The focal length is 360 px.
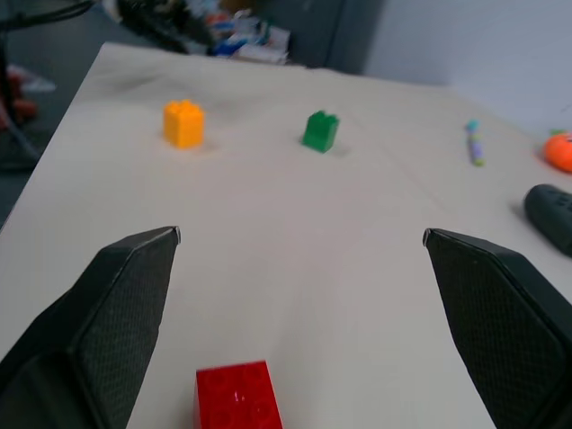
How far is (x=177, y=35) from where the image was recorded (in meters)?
0.376

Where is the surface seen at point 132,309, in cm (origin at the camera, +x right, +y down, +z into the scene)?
(-3.0, 1.9, 6.9)

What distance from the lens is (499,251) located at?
74 millimetres

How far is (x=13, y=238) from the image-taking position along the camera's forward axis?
0.231 metres

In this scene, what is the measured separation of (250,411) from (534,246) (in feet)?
1.116

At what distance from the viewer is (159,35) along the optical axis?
1.218 feet

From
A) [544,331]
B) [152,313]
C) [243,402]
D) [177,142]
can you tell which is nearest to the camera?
[544,331]

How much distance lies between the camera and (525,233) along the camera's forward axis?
1.226 feet

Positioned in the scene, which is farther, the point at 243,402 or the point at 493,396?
the point at 243,402

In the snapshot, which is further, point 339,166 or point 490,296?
point 339,166

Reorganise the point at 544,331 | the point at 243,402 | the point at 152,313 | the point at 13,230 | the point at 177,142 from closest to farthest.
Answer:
the point at 544,331 < the point at 152,313 < the point at 243,402 < the point at 13,230 < the point at 177,142

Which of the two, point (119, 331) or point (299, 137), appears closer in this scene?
point (119, 331)

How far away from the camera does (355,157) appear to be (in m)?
0.444

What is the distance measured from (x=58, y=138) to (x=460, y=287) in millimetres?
380

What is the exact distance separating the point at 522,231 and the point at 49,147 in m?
0.478

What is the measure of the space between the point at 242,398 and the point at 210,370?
0.018m

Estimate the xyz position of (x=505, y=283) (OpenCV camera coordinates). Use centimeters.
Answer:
(4.2, 1.3, 6.8)

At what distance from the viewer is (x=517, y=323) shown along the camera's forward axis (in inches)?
2.53

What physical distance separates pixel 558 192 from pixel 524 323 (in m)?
0.415

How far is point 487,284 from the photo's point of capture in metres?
0.073

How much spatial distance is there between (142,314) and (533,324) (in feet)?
0.241

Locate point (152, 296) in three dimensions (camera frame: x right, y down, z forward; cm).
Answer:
(-3.0, 1.8, 8.0)

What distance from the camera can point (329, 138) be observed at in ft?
1.414
